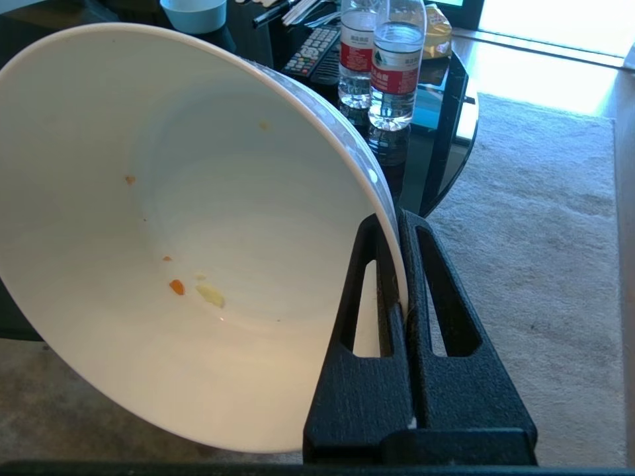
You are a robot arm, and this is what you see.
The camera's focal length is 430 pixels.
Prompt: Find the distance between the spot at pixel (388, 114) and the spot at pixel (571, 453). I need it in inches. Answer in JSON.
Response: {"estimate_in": 25.4}

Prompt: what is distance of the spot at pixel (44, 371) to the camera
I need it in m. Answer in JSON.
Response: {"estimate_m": 0.844}

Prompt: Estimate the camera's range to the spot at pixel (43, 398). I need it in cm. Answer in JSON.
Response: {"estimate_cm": 81.1}

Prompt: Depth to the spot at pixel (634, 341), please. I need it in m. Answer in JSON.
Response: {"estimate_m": 0.806}

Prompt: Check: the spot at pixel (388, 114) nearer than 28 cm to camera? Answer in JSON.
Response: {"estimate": false}

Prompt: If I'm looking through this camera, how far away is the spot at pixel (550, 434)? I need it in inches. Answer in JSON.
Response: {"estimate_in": 27.7}

